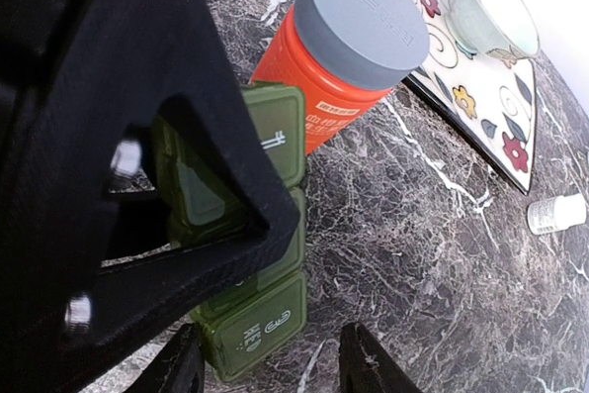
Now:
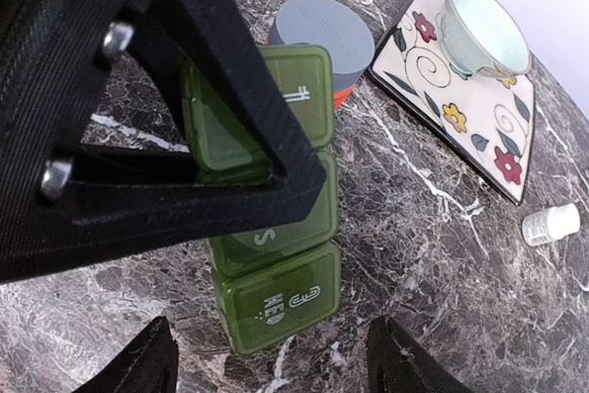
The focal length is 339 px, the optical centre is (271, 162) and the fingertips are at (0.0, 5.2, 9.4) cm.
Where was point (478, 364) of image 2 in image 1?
[490, 360]
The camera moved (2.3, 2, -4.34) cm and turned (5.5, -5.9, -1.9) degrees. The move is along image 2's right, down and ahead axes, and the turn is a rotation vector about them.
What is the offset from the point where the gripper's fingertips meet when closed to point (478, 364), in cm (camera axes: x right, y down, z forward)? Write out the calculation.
In image 1: (490, 360)
Lens distortion: too large to triangulate
Depth by eye ≈ 22.0 cm
Right of the camera ≈ 18.0 cm
Down from the camera ≈ 17.5 cm
Offset = (right, down, depth) − fingertips = (18.0, 17.5, 22.0) − (0.0, 5.2, 9.4) = (18.0, 12.3, 12.6) cm
Between the fingers? no
